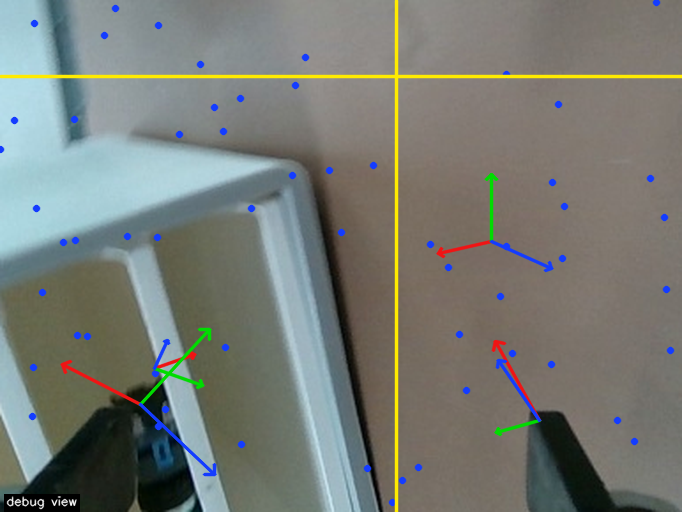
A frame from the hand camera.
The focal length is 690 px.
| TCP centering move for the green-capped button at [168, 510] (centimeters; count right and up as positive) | -9.5, -11.9 |
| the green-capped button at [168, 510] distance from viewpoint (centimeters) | 35.1 |
